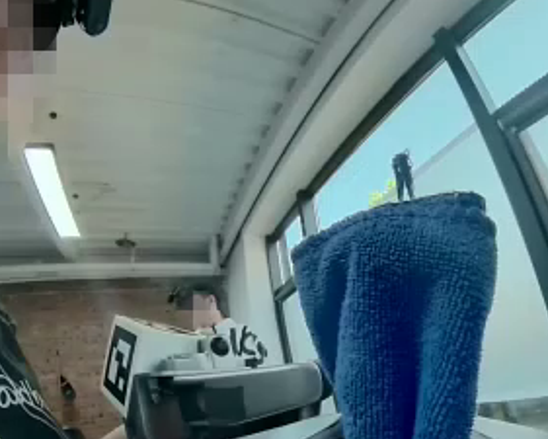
Are the camera and point [391, 110] less than 1 metre apart? (yes/no)
No
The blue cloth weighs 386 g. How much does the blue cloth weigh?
386 g
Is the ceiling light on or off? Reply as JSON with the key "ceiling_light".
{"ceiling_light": "on"}
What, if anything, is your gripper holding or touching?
A blue towel-like cloth
Which has the larger distance to the camera, the blue cloth at [396, 424] or point [281, 32]? Reply in plain English.
It's point [281, 32].
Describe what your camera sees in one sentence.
A blue terry cloth hangs up close in front of large windows, in a room with a white ceiling, a lit ceiling light, a brick wall and people partly in view, one near a piece of equipment with a black-and-white square marker.
